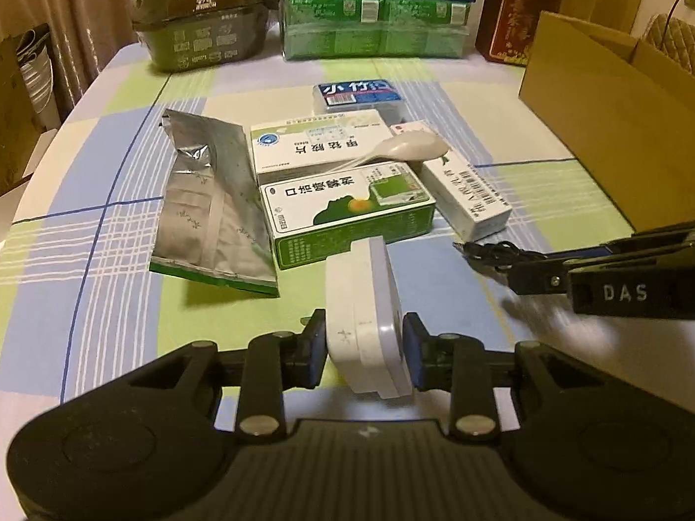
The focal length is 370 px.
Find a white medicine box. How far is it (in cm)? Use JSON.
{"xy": [321, 140], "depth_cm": 29.6}
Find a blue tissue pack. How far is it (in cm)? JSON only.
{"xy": [360, 96], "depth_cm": 34.1}
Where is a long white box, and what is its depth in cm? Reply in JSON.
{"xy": [467, 192], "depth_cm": 26.7}
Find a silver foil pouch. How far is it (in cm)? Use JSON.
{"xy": [212, 197], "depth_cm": 21.6}
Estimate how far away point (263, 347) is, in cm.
9.4
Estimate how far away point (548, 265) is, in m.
0.175
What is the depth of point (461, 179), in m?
0.276
